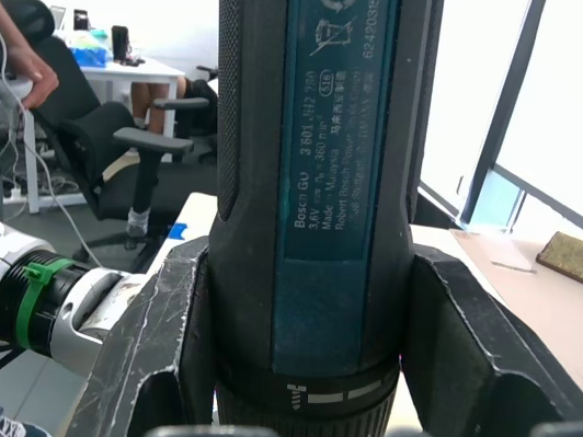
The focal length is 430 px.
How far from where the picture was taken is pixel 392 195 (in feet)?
0.22

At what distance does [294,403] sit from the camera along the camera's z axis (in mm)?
76

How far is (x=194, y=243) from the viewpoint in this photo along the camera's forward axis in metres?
0.09

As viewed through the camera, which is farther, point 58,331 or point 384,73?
point 58,331

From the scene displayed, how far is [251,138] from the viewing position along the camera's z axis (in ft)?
0.21

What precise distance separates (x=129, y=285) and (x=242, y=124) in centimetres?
20.8

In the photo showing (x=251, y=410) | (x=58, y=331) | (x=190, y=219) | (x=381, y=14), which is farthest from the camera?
(x=190, y=219)

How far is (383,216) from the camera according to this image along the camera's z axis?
2.67 inches

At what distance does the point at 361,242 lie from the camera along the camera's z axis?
0.07 m

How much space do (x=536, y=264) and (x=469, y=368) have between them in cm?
61.6

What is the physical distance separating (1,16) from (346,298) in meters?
0.89

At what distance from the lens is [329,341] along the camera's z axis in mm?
73

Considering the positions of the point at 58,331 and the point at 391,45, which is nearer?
the point at 391,45

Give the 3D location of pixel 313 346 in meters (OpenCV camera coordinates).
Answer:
(0.004, 0.021, 0.073)

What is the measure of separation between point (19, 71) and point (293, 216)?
2.808ft

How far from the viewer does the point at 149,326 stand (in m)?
0.06

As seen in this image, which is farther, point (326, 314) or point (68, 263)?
point (68, 263)

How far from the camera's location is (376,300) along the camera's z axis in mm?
74

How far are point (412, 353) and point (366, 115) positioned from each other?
0.04m

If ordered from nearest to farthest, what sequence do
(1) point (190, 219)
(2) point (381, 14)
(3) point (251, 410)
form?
(2) point (381, 14) → (3) point (251, 410) → (1) point (190, 219)

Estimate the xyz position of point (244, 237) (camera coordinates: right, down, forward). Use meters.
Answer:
(-0.007, 0.003, 0.069)

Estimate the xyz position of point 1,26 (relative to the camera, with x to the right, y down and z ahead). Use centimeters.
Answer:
(-50.2, -33.2, 70.9)

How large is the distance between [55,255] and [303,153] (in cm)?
23.9
